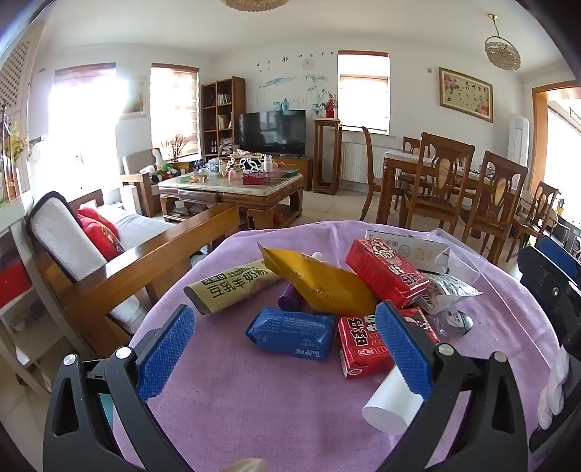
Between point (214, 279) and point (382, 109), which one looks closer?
point (214, 279)

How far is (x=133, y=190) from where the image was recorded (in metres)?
2.415

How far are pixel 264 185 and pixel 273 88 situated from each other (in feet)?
8.844

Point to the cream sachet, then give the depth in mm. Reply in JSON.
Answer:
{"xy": [229, 286], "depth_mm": 244}

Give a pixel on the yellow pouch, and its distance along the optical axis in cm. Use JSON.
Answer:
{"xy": [319, 283], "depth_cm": 21.9}

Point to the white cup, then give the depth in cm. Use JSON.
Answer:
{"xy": [390, 402], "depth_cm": 11.4}

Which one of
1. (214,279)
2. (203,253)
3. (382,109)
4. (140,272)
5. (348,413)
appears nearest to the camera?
(348,413)

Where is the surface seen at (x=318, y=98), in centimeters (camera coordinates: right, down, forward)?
(53.7, -238.6, 315.4)

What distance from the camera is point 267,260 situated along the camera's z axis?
233 millimetres

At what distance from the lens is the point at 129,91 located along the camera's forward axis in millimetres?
2181

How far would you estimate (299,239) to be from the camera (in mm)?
395

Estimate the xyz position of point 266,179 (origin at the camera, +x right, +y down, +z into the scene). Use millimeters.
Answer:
(-175, -568, 1959)

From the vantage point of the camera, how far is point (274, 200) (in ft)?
6.030

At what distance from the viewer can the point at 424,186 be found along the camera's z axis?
1.606m

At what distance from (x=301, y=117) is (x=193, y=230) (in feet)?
10.128

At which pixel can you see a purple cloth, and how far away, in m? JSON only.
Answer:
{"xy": [254, 410], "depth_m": 0.144}

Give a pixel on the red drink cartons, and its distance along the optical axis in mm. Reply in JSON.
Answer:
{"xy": [386, 270], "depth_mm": 206}

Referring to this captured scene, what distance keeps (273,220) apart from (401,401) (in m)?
1.842

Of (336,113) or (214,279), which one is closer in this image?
(214,279)

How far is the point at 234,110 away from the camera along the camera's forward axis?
3476 millimetres

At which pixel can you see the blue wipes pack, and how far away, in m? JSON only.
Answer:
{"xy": [292, 332], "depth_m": 0.194}

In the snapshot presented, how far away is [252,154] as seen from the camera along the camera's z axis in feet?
7.451

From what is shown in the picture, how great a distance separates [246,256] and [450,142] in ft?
5.336
